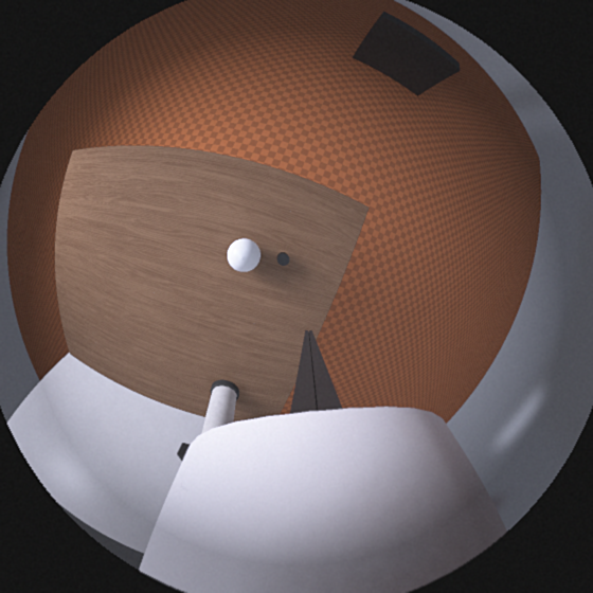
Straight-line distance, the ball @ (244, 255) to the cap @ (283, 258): 8.5 centimeters.
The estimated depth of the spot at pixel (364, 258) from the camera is 127.7 centimeters.
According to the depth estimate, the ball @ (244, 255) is 34.7 centimeters from the camera.
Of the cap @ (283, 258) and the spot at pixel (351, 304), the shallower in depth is the cap @ (283, 258).
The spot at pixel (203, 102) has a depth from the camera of 74.3 centimeters.
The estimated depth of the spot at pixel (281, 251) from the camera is 41.9 centimeters.
